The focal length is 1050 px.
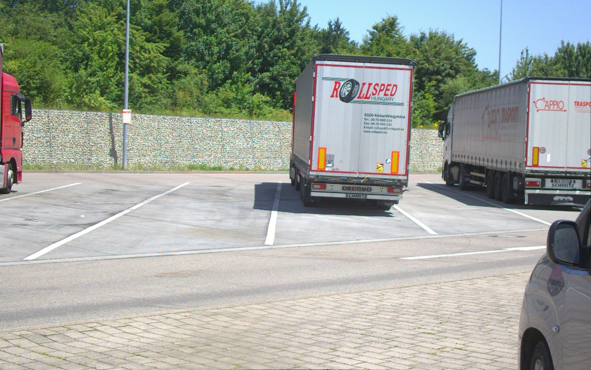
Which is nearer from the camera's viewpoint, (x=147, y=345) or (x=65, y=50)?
(x=147, y=345)

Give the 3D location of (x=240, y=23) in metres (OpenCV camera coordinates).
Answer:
(-2.91, -8.63, 58.14)

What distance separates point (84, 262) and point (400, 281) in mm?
4969

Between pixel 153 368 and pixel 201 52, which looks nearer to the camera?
pixel 153 368

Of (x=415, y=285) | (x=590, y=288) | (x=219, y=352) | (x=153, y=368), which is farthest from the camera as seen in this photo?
(x=415, y=285)

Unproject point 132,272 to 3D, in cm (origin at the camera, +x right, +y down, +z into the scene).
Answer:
(-213, 121, 1401)

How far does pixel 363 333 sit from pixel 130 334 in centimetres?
188

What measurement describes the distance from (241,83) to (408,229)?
35.0 meters

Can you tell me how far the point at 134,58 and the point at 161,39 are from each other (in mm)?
3201

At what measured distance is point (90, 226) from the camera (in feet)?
68.9

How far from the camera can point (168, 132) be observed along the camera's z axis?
50.4 meters

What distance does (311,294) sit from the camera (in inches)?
462

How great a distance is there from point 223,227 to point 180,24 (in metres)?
35.5

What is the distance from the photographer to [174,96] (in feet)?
180

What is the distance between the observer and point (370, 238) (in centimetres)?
2098

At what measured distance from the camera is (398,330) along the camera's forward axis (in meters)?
8.77

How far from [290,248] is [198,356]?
439 inches

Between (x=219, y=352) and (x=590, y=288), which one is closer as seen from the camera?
(x=590, y=288)

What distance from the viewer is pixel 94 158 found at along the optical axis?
4716cm

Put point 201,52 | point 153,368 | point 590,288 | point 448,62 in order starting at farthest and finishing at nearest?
point 448,62
point 201,52
point 153,368
point 590,288

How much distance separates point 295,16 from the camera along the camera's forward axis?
62.2m

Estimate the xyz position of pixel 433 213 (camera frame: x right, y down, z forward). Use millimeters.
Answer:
(3799, 869, 28573)

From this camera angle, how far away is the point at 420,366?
7.40 metres
